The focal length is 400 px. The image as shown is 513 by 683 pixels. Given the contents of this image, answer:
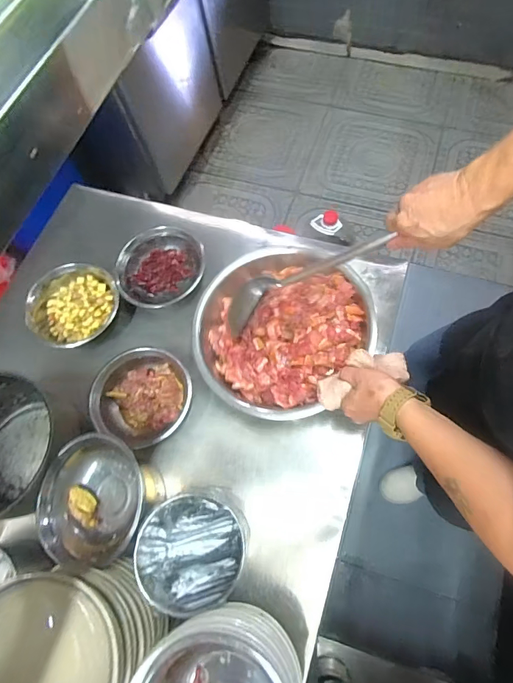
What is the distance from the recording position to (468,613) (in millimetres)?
1175

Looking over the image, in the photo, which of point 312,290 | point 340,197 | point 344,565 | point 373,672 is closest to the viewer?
point 312,290

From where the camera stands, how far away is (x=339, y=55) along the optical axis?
2.306 m

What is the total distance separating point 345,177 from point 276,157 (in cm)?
37.0

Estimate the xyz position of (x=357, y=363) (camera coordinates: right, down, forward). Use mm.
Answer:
(166, 35, 621)

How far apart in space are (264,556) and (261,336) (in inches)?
14.82

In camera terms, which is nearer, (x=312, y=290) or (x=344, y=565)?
(x=312, y=290)

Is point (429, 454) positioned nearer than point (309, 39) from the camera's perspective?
Yes

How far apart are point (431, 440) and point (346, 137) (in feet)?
6.437

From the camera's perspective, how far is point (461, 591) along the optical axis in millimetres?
1224

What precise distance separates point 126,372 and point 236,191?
143.4 centimetres

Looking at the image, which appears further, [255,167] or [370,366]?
[255,167]

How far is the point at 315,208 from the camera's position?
1917 mm

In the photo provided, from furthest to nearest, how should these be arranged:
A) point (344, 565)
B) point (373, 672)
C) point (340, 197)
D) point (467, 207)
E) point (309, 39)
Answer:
1. point (309, 39)
2. point (340, 197)
3. point (344, 565)
4. point (373, 672)
5. point (467, 207)

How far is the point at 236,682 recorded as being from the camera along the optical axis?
0.478 meters

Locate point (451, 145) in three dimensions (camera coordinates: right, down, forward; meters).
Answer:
(1.025, -1.024, 1.963)

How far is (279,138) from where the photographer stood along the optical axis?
2.084 meters

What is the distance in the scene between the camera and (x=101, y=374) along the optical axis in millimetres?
763

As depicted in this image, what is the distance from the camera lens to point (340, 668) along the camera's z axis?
2.773 ft

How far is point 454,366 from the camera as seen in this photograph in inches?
24.37

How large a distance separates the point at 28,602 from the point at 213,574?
0.715 feet

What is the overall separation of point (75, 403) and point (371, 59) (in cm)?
244.0

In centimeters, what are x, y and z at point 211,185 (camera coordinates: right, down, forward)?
(-20.4, -76.8, 198.6)
